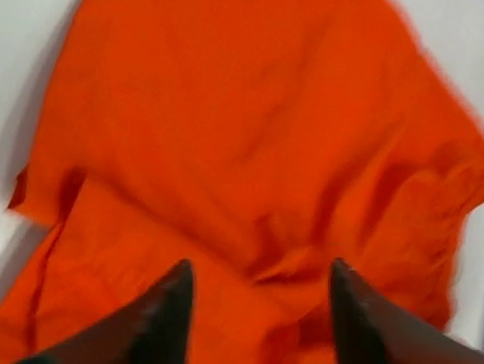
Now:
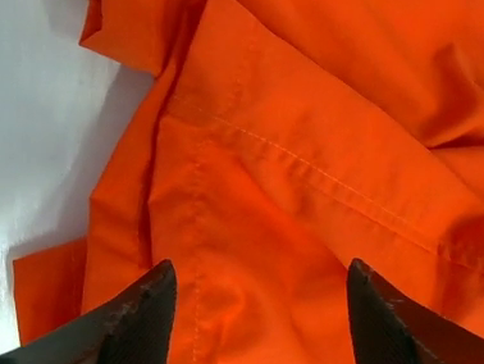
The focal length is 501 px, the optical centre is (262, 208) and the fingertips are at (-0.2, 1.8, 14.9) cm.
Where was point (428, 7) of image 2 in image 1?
[248, 190]
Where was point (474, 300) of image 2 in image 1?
out of view
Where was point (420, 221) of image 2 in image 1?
[242, 328]
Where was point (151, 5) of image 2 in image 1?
[52, 184]
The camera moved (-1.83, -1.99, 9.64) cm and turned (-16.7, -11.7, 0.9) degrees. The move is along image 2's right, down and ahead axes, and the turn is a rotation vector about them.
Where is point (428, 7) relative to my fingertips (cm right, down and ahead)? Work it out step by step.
Match in image 1: (248, 190)
Lens distortion: small
Without the rotation = (248, 190) rotated by (16.7, 11.7, -0.9) degrees = (353, 35)
Parallax in x = 353 - 428 = -75 px
Pixels from centre = 353 - 262 = 91 px
Depth = (focal length × move right - pixels from centre × move ahead) / parallax = (501 × (-1.83) - 91 × 9.64) / (-75) = (-916.83 - 877.24) / (-75) = -1794.07 / (-75) = 23.9 cm
Right of the camera = (x - centre x) × depth / focal length = (428 - 262) × 23.9 / 501 = 7.9 cm
Down from the camera = (y - centre y) × depth / focal length = (7 - 208) × 23.9 / 501 = -9.6 cm
From the fingertips = (right, down, depth) - fingertips = (7.9, -9.6, 23.9) - (-0.2, 1.8, 14.9) = (8.1, -11.4, 9.0) cm
Between the fingers? no
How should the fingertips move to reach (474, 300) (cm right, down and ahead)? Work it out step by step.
Match in image 1: out of view, so can't triangulate
Depth by eye ≈ 26.5 cm
Right of the camera ≈ 11.4 cm
Down from the camera ≈ 4.9 cm
From the fingertips = (right, down, depth) - fingertips = (11.4, 4.9, 26.5) - (-0.2, 1.8, 14.9) = (11.6, 3.1, 11.6) cm
Between the fingers? no
